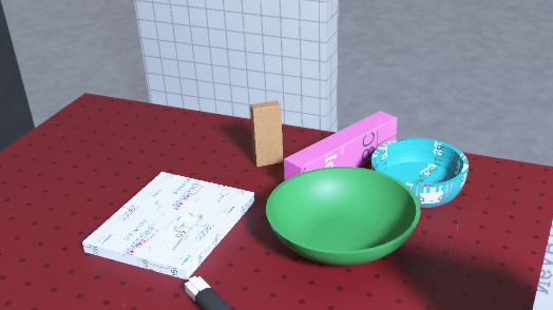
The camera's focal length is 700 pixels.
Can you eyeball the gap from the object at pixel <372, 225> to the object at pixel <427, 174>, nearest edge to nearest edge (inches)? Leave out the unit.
0.2

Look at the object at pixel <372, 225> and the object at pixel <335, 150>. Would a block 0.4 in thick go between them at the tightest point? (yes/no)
no

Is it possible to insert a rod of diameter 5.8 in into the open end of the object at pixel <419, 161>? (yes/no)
no

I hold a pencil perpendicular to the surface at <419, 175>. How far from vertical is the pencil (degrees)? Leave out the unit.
0

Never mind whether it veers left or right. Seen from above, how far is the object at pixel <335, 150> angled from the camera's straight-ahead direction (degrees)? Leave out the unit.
49

